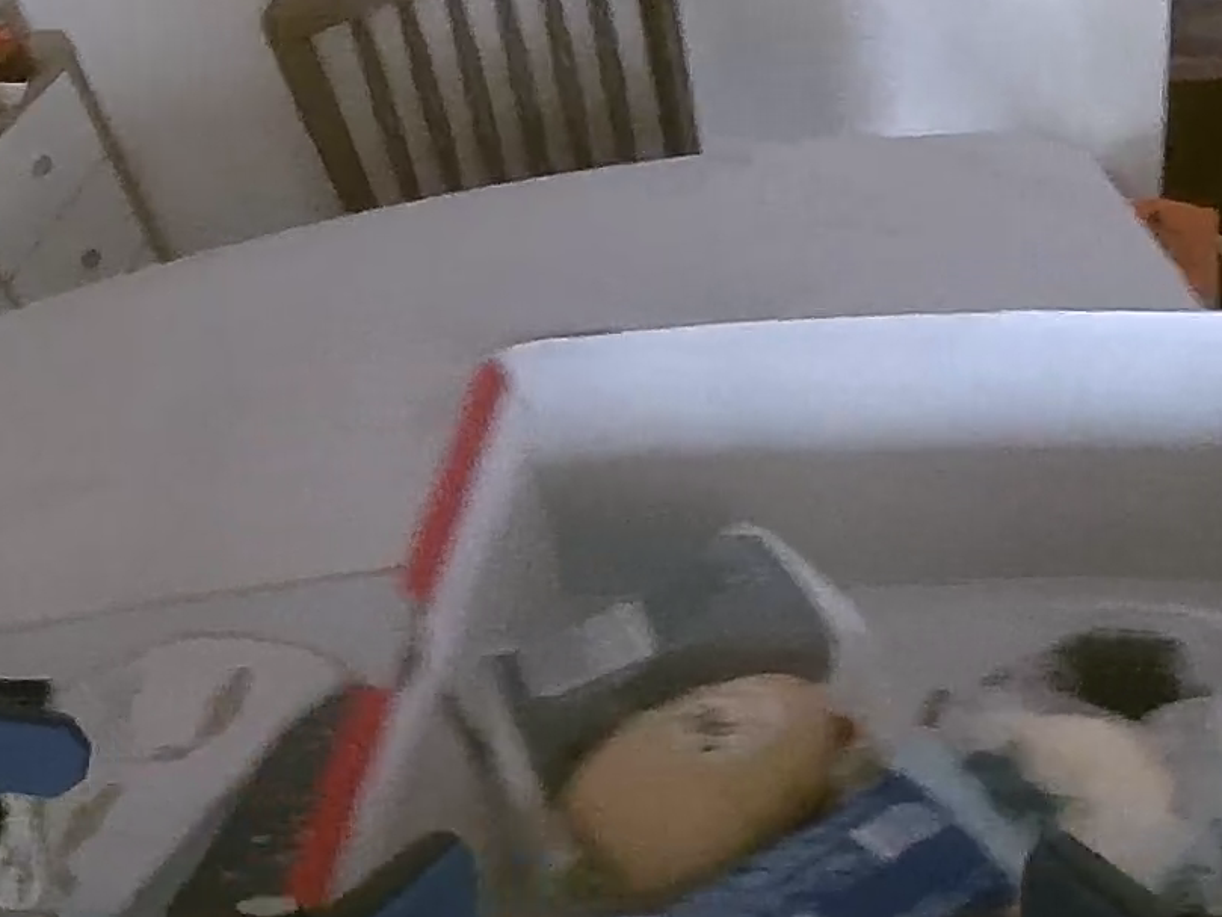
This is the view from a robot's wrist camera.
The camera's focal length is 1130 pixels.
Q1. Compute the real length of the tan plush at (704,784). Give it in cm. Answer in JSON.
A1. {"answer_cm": 7.5}

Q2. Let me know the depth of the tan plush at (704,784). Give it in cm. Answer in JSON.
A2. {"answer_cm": 26.1}

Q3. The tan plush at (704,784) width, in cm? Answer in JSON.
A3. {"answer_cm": 4.2}

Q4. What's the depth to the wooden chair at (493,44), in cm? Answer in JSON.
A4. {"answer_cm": 112.7}

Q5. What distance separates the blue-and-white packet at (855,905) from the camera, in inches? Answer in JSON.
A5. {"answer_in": 9.6}

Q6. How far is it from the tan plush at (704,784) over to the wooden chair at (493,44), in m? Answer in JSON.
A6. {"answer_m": 1.124}

